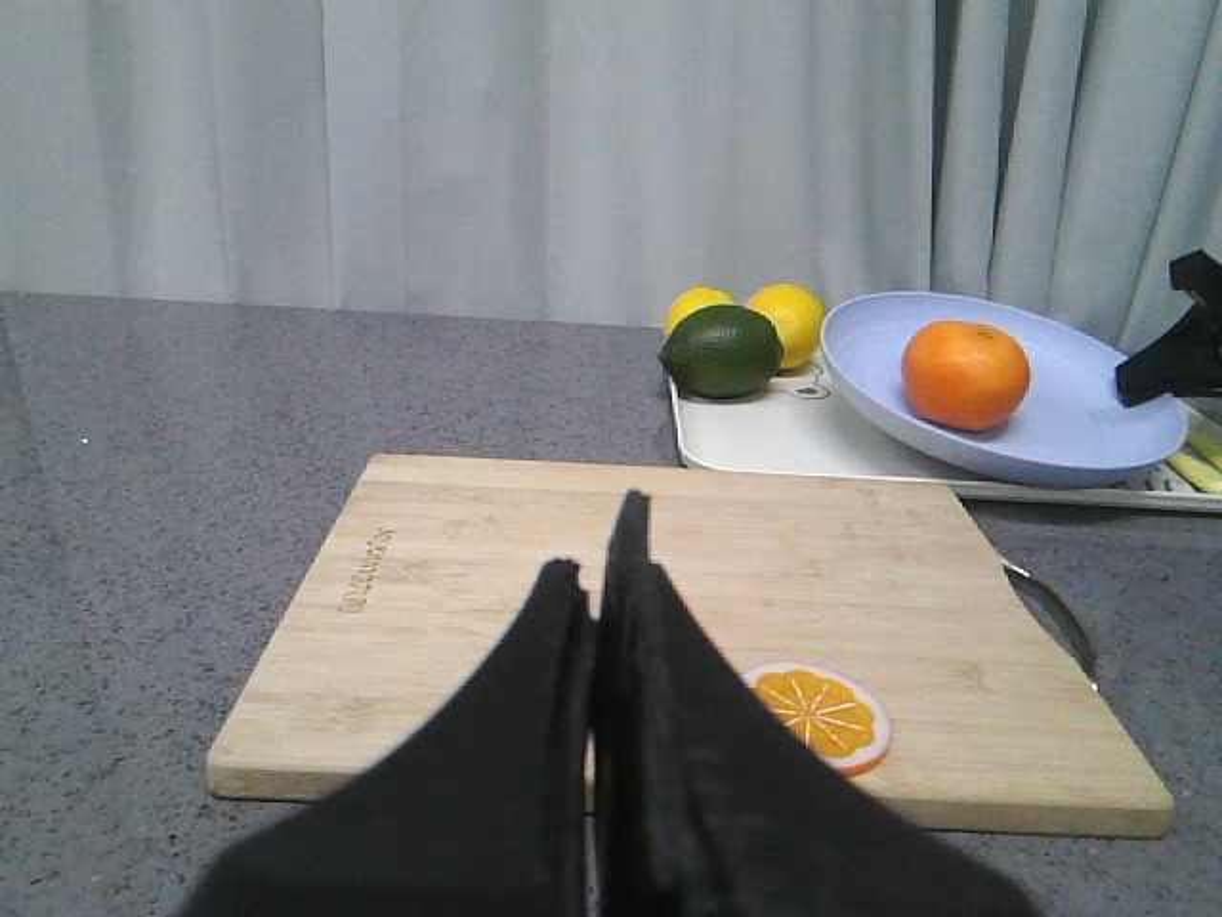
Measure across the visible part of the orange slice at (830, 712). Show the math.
Physical size ≈ 5.5 cm
Edge pixels: (774, 663), (881, 757)
Size in pixels = √((881 - 774)² + (757 - 663)²) = 142 px
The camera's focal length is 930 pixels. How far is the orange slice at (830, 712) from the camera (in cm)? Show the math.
Distance from the camera = focal length × physical size / size in pixels = 930 × 5.5 / 142 = 36.0 cm
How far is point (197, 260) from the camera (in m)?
0.820
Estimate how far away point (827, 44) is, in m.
0.754
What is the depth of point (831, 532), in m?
0.482
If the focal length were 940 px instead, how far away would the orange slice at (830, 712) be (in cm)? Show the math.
Distance from the camera = focal length × physical size / size in pixels = 940 × 5.5 / 142 = 36.4 cm
